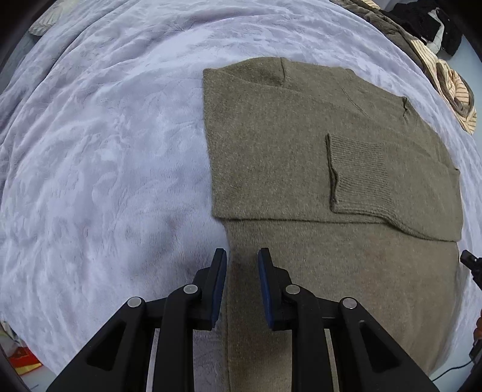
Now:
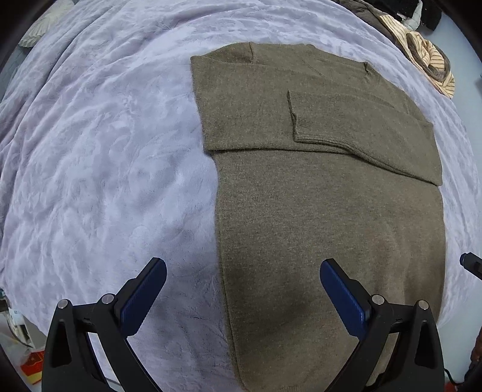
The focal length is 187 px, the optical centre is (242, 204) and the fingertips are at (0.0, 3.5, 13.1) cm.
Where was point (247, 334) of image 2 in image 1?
out of view
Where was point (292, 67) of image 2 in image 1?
[330, 97]
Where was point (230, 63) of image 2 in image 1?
[255, 84]
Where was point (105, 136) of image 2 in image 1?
[89, 167]
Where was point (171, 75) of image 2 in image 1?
[176, 92]
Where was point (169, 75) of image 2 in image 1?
[174, 91]
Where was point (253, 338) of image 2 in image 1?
out of view
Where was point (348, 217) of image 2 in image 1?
[373, 301]
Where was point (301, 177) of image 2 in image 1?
[332, 259]
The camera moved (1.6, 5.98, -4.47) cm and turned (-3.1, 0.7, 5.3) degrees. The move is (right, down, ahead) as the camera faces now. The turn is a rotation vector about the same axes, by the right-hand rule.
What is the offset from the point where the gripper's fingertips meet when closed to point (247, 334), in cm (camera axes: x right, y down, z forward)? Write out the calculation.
Same point in image 1: out of view, so can't triangulate
Estimated depth ≈ 15.0 cm
Right of the camera ≈ 0.5 cm
Down from the camera ≈ 12.6 cm
From the fingertips = (right, down, depth) − fingertips = (0.5, 12.6, 15.0) − (0.0, 3.5, 13.1) = (0.5, 9.1, 1.9) cm
Between the fingers? no
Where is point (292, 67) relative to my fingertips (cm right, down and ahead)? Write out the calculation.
Same point in image 1: (330, 97)
Lens distortion: too large to triangulate
Estimated depth ≈ 21.3 cm
Right of the camera ≈ 7.3 cm
Down from the camera ≈ -20.3 cm
From the fingertips = (right, down, depth) − fingertips = (7.3, -20.3, 21.3) − (0.0, 3.5, 13.1) = (7.3, -23.8, 8.2) cm
Between the fingers? no
